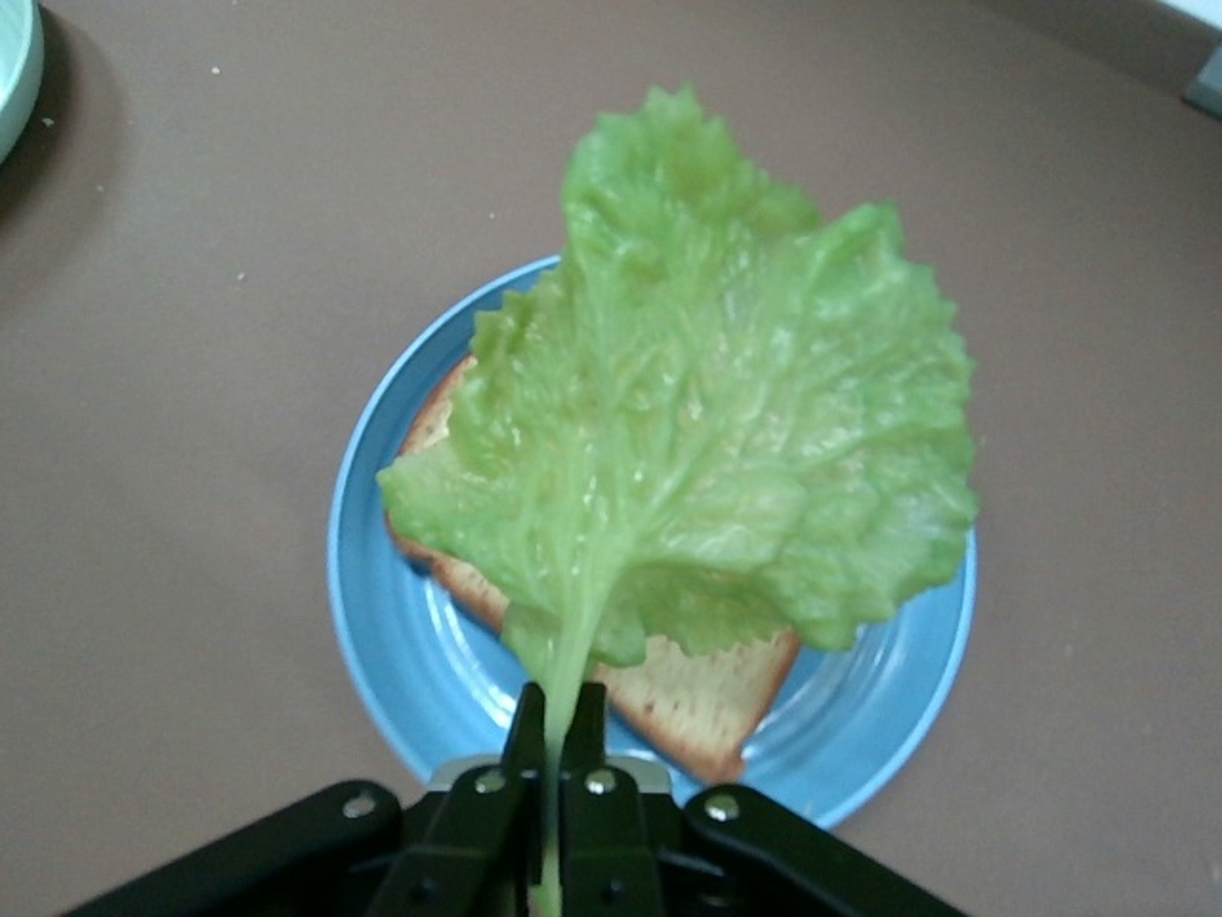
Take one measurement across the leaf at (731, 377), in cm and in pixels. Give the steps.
Actual span ≈ 11.1 cm
Edge pixels: (452, 559), (910, 262)
Span in the image = √((910 - 452)² + (559 - 262)²) = 546 px
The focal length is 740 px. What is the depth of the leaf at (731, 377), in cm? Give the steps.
Depth = focal length · actual span / span in the image = 740 · 11.1 / 546 = 15.0 cm
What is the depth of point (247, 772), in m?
0.234
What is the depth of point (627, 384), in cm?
14.3
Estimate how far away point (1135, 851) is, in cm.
22.1
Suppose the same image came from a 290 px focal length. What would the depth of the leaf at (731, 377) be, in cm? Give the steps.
Depth = focal length · actual span / span in the image = 290 · 11.1 / 546 = 5.9 cm
